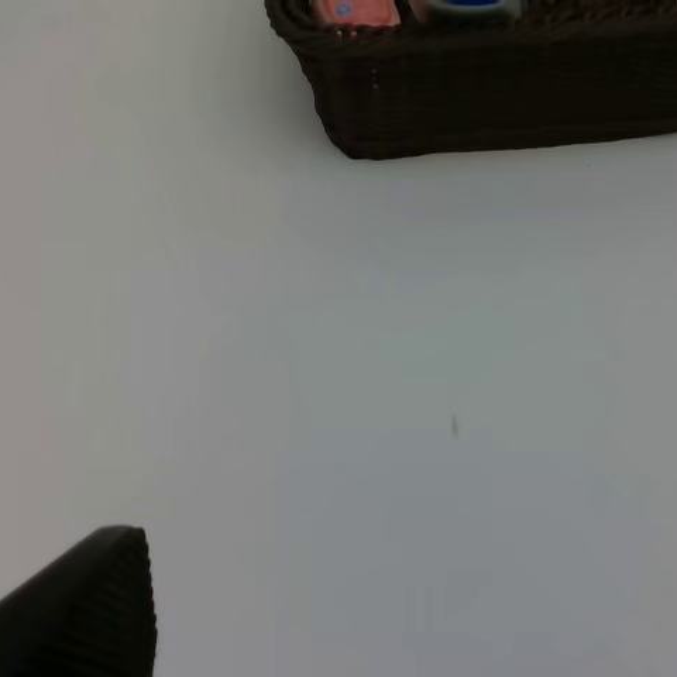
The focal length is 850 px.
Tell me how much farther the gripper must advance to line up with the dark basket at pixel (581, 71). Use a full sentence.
In the pointing direction, the distance still to close between the jaws and the dark basket at pixel (581, 71) is 15.4 inches.
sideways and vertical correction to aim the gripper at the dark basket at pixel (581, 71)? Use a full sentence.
Pointing the fingers straight at the dark basket at pixel (581, 71) calls for a shift of 3.7 inches right and 1.1 inches up.
